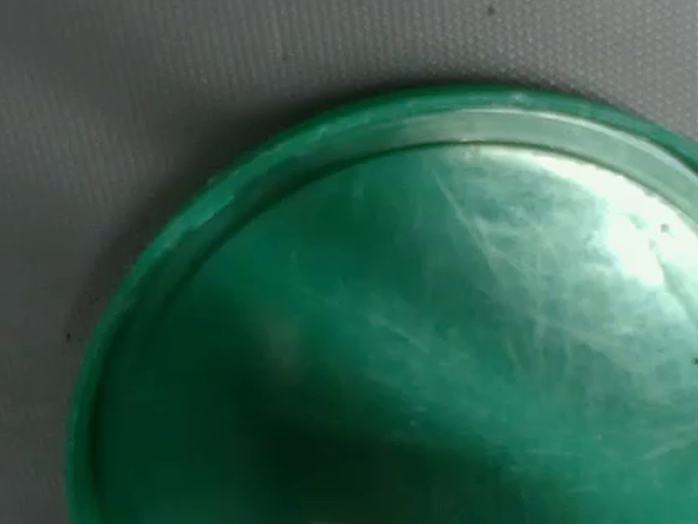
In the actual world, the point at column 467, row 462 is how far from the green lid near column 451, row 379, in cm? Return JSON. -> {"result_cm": 1.3}
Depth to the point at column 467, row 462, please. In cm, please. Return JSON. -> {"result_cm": 14.4}
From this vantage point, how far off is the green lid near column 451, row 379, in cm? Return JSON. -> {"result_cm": 13.9}
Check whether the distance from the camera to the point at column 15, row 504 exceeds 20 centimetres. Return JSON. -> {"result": false}
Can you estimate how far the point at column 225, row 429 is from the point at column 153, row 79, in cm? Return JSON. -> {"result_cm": 4.8}
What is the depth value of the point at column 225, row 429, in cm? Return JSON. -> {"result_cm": 14.1}
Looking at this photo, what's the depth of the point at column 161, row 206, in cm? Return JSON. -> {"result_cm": 13.5}
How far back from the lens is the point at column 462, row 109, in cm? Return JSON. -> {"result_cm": 12.5}
